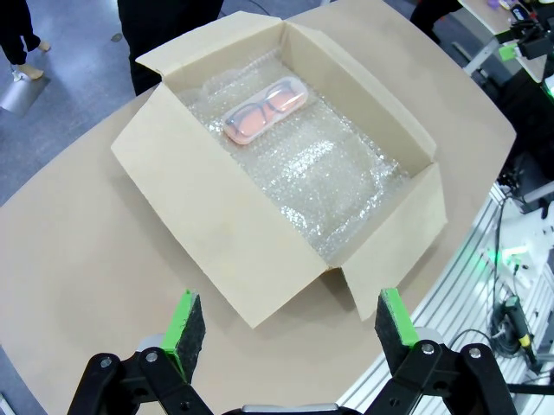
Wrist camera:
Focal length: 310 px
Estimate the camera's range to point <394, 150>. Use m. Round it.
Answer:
0.51 metres
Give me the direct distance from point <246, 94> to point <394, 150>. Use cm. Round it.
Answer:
27 centimetres
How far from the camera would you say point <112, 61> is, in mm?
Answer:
1524 millimetres
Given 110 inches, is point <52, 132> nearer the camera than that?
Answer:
Yes
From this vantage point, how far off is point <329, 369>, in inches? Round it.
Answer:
17 inches
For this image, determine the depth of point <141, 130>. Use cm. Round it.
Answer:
41 centimetres
